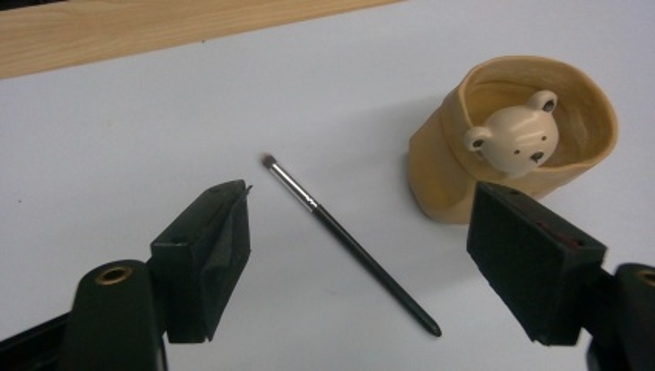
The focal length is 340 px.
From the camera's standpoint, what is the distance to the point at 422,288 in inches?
7.82

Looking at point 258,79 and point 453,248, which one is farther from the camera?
point 258,79

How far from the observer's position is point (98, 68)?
24.4cm

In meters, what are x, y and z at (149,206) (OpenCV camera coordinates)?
(-0.110, 0.013, 0.207)

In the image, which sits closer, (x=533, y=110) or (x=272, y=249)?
(x=533, y=110)

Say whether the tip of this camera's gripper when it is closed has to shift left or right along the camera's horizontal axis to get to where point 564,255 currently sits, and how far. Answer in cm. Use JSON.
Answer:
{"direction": "right", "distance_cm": 2.9}

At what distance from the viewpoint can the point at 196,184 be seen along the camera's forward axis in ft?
0.705

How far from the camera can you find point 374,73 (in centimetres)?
25.8

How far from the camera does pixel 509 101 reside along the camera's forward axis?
7.62 inches

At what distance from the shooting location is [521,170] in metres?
0.134

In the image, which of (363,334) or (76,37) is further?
(76,37)

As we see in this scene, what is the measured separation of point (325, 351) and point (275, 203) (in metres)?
0.091

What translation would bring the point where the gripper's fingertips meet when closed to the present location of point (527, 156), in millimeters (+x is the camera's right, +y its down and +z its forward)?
(66, -17, 14)

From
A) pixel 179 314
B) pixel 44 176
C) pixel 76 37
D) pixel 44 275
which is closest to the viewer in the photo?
pixel 179 314

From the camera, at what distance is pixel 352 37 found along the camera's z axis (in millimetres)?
271

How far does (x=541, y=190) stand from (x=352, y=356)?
0.130 m

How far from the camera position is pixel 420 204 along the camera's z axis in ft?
0.682

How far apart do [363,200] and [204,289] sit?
0.505ft

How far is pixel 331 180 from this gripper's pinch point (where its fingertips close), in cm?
11.1

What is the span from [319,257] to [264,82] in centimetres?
13.5

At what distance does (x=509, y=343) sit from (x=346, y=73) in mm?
209

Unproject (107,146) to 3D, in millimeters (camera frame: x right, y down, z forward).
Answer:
(-146, -26, 221)

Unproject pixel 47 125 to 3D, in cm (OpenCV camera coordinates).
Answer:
(-18.8, -4.0, 22.3)

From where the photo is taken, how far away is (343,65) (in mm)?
260

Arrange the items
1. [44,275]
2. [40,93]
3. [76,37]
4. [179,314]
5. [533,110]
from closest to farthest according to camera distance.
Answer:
1. [179,314]
2. [533,110]
3. [44,275]
4. [40,93]
5. [76,37]

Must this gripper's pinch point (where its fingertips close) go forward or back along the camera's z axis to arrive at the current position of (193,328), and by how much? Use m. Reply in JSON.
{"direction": "back", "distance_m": 0.038}

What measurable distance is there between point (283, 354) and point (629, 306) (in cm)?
16.5
